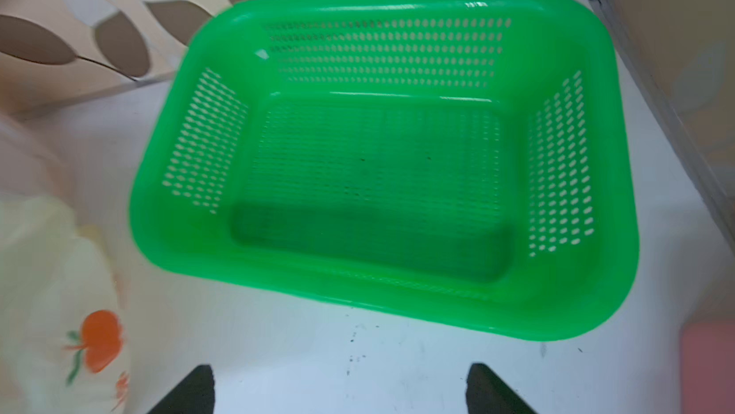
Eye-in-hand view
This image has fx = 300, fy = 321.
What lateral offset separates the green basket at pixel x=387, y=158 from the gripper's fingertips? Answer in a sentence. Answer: The left-right offset of the green basket at pixel x=387, y=158 with respect to the end effector is 2.1 inches to the right.
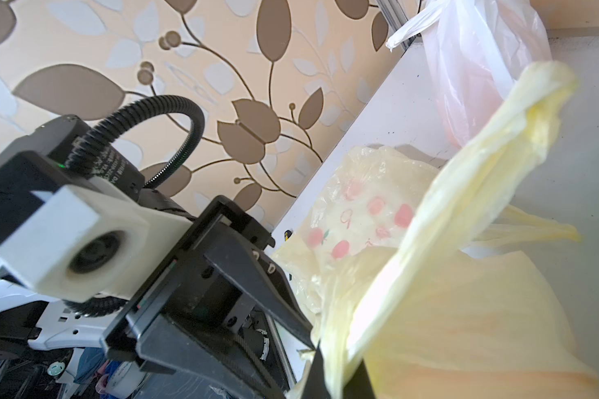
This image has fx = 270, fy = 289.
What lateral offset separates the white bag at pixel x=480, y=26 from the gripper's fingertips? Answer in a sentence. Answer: The left-right offset of the white bag at pixel x=480, y=26 with respect to the end effector is 6.8 inches to the right.
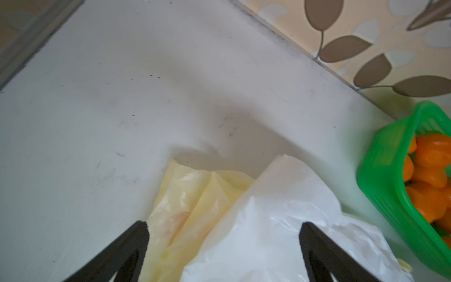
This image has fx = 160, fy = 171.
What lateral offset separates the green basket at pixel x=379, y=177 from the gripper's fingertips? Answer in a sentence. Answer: The left-right offset of the green basket at pixel x=379, y=177 with respect to the end effector is 12.5 inches to the right.
